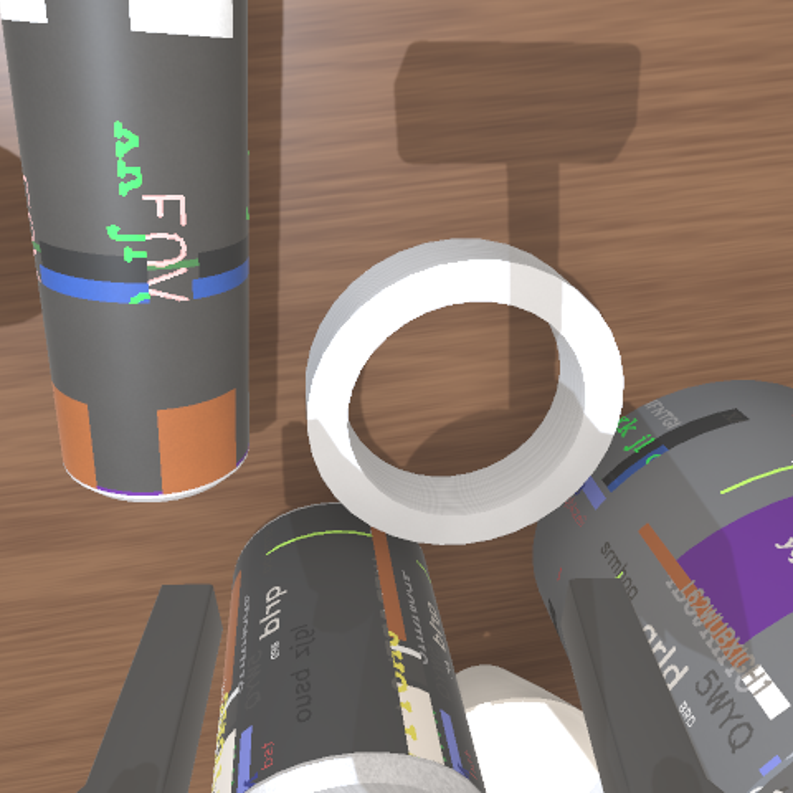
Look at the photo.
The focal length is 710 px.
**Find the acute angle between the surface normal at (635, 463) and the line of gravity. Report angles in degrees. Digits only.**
90

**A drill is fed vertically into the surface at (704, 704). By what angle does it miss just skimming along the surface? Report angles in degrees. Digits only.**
1

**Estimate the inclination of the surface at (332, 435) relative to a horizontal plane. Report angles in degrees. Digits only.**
0

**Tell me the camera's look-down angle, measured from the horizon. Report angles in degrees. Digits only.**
62

